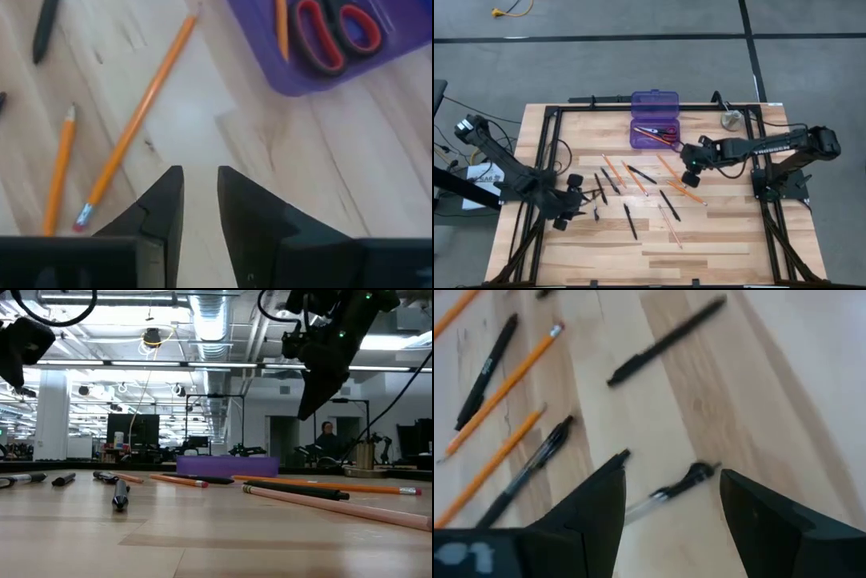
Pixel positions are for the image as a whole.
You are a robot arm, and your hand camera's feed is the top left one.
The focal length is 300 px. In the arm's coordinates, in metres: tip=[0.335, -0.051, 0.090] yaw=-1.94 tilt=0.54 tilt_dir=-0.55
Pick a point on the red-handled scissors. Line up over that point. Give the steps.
Red-handled scissors: at (334, 22)
Where the gripper would land: (172, 176)
Offset right in the image ~ 0.130 m
Offset up in the image ~ 0.122 m
Image right, in the arm's axes = (cos(yaw), sin(yaw)) = (cos(-1.94), sin(-1.94)) = (-0.361, -0.933)
Image up, in the arm's axes = (-sin(yaw), cos(yaw)) = (0.933, -0.361)
Move = offset right * image right + offset up * image up = 0.130 * (-0.361, -0.933) + 0.122 * (0.933, -0.361) = (0.067, -0.165) m
Goal = tip + move = (0.335, -0.051) + (0.067, -0.165) = (0.402, -0.216) m
Distance to move = sqrt(0.067**2 + (-0.165)**2) = 0.178 m
Already lined up (within 0.02 m)? 0.178 >= 0.02, so no
